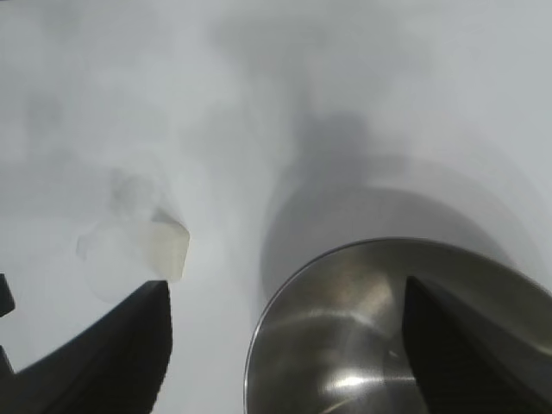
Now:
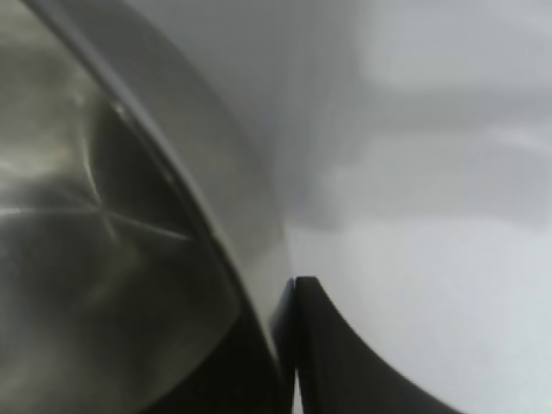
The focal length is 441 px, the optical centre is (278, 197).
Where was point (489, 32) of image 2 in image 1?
out of view
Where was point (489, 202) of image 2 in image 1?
out of view
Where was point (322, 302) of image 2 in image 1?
on the gripper
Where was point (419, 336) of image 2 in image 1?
out of view
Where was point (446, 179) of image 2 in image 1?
out of view
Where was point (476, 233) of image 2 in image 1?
out of view
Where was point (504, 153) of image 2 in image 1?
out of view
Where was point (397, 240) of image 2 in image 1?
out of view
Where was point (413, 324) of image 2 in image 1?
out of view
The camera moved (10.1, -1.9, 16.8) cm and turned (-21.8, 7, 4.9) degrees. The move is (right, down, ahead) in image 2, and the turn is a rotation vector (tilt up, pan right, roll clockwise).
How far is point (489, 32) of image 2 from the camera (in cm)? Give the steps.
In image 1: out of view, so can't triangulate
Depth ≈ 14.9 cm
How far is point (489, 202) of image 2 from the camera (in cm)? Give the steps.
In image 1: out of view, so can't triangulate
Depth ≈ 16.6 cm
